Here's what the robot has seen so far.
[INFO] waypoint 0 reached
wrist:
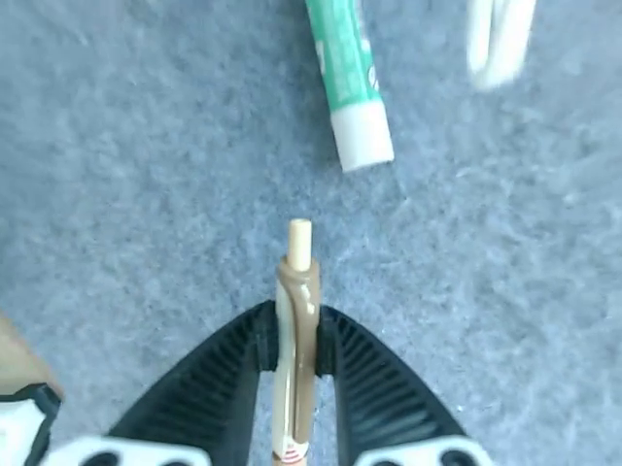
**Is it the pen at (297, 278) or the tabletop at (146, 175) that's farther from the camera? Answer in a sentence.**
Depth comparison of the pen at (297, 278) and the tabletop at (146, 175): the farther is the tabletop.

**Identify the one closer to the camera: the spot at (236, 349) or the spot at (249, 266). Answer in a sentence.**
In the comparison between the spot at (236, 349) and the spot at (249, 266), the closer to the camera is the spot at (236, 349).

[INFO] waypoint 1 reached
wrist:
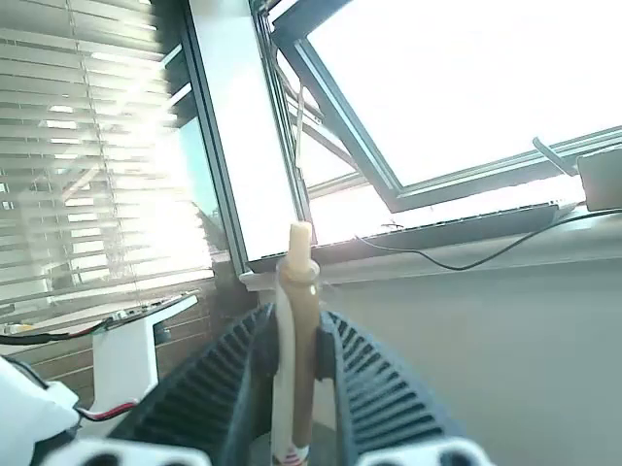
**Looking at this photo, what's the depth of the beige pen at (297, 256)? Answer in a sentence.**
The camera sees the beige pen at (297, 256) at a depth of 116 mm.

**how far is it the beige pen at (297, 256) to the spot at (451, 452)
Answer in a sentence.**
distance from the beige pen at (297, 256) to the spot at (451, 452) is roughly 60 mm

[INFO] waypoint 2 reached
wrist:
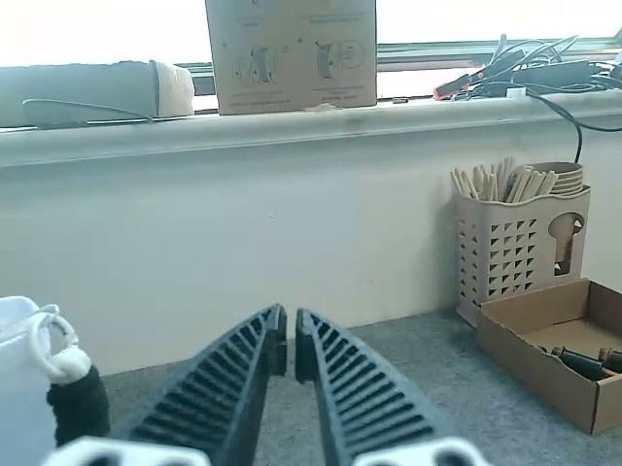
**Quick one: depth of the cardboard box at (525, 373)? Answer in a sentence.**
The estimated depth of the cardboard box at (525, 373) from the camera is 431 mm.

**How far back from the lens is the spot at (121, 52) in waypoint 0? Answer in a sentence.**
Along the camera's viewing axis, the spot at (121, 52) in waypoint 0 is 177 mm out.

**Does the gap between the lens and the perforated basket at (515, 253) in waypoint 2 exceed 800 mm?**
no

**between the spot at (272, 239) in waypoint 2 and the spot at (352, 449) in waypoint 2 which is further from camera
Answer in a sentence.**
Of the spot at (272, 239) in waypoint 2 and the spot at (352, 449) in waypoint 2, the one sitting further away is the spot at (272, 239) in waypoint 2.

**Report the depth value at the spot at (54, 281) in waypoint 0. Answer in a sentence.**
The distance from the camera to the spot at (54, 281) in waypoint 0 comes out to 182 mm.

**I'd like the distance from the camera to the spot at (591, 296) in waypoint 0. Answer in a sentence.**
The spot at (591, 296) in waypoint 0 lies at roughly 185 mm from the camera.

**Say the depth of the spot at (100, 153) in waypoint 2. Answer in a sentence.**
The depth of the spot at (100, 153) in waypoint 2 is 410 mm.

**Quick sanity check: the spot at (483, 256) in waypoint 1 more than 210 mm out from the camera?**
yes

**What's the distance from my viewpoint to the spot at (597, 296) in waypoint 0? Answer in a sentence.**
The range from the camera to the spot at (597, 296) in waypoint 0 is 185 mm.

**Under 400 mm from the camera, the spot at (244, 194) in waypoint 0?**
yes

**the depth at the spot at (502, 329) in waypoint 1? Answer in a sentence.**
The distance from the camera to the spot at (502, 329) in waypoint 1 is 467 mm.

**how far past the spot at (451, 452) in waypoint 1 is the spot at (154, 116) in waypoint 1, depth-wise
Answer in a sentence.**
From the viewpoint, the spot at (154, 116) in waypoint 1 is farther than the spot at (451, 452) in waypoint 1 by approximately 618 mm.

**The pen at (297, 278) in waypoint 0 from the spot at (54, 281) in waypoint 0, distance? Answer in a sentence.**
The pen at (297, 278) in waypoint 0 and the spot at (54, 281) in waypoint 0 are 124 mm apart.

